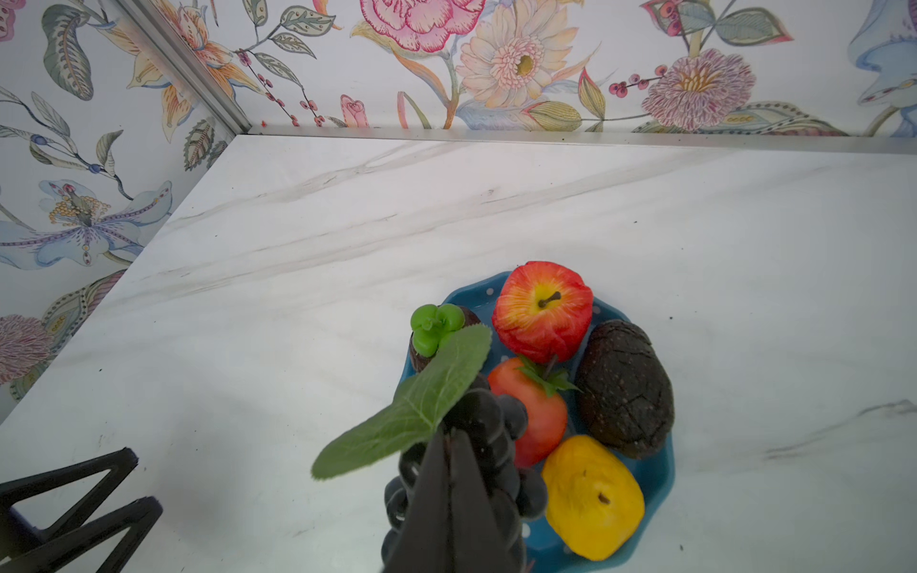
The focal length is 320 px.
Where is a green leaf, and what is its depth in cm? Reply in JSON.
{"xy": [288, 42], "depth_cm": 43.9}
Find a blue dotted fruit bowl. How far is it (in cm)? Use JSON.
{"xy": [654, 470], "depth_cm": 20.5}
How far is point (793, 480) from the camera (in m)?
0.201
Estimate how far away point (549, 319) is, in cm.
20.9
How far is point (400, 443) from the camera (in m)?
0.095
